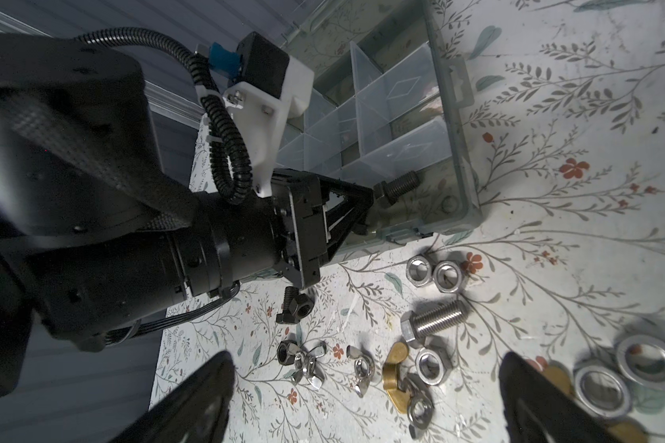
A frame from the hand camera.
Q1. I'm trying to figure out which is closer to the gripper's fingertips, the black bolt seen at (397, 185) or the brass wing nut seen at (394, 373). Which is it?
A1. The brass wing nut.

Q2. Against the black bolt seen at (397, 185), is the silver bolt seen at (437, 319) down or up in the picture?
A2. Down.

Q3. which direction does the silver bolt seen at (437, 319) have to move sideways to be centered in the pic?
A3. Left.

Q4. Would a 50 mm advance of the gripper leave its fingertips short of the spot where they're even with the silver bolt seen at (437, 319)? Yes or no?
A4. Yes.

